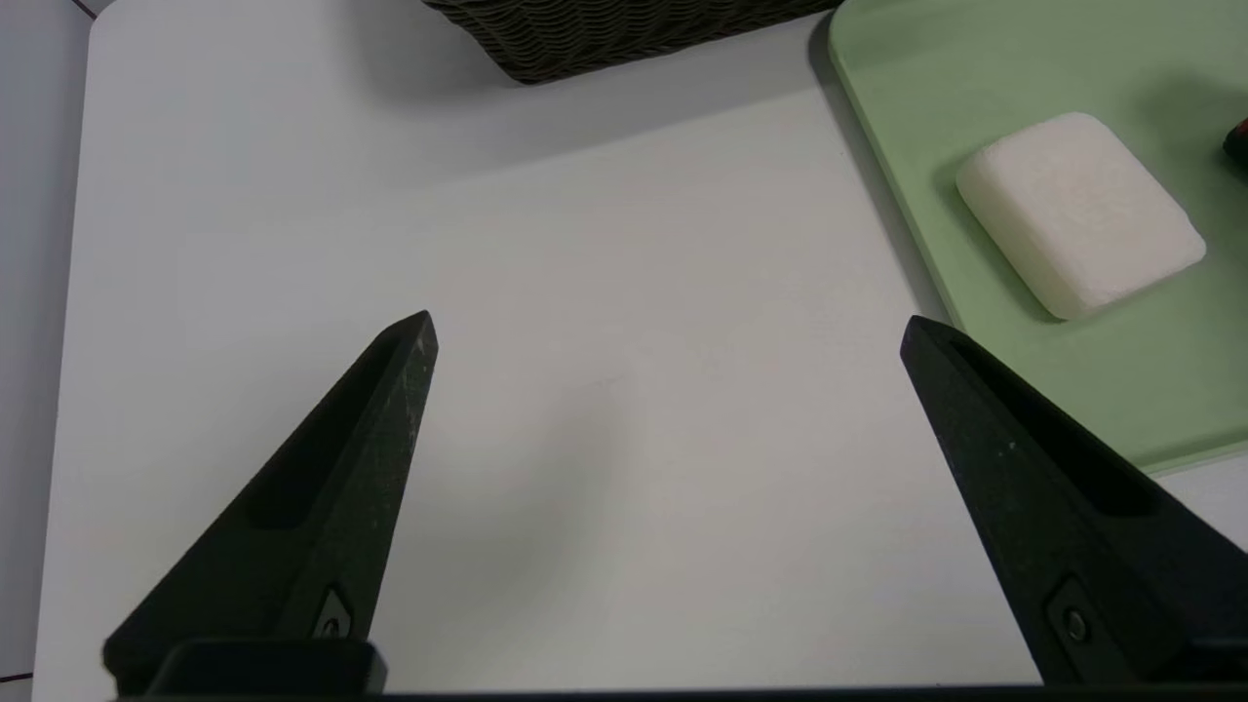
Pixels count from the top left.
<question>Can the hand, opened 15 centimeters, get around the white soap bar? Write 1 for yes and 0 for no.</question>
<answer>1</answer>
<question>Find the distance between the white soap bar and the camera. Use centimeters.</question>
<answer>Looks like 25.9 centimeters.</answer>
